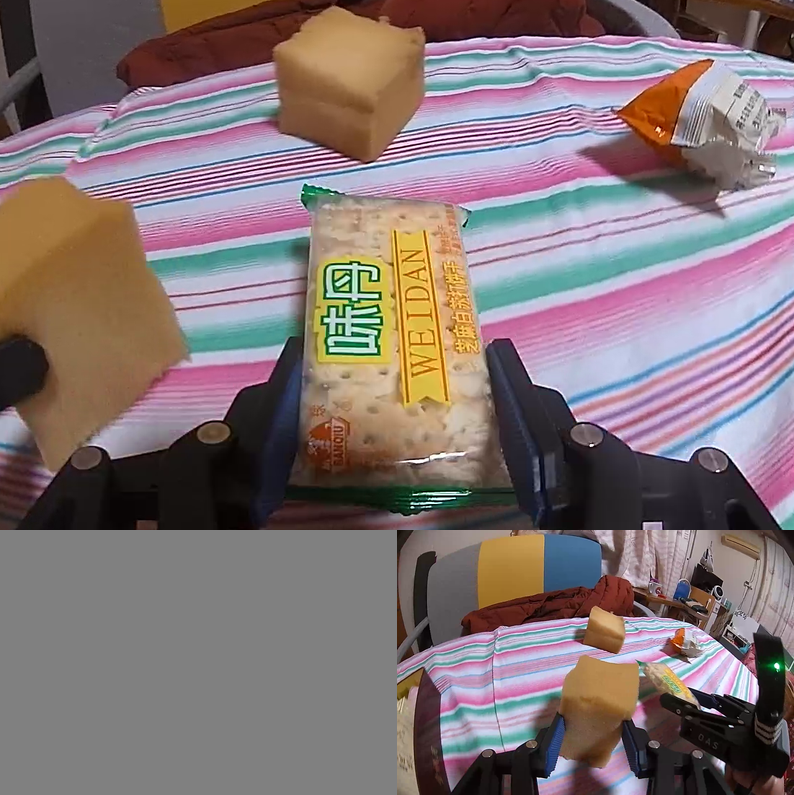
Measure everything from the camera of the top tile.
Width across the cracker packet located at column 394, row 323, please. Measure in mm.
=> Maybe 46 mm.
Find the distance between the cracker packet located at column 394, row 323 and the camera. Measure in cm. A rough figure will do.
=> The cracker packet located at column 394, row 323 sits about 11 cm away.
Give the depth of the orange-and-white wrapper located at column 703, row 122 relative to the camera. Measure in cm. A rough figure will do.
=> It's about 18 cm away.
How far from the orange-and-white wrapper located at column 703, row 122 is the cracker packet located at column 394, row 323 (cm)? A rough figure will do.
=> Roughly 19 cm.
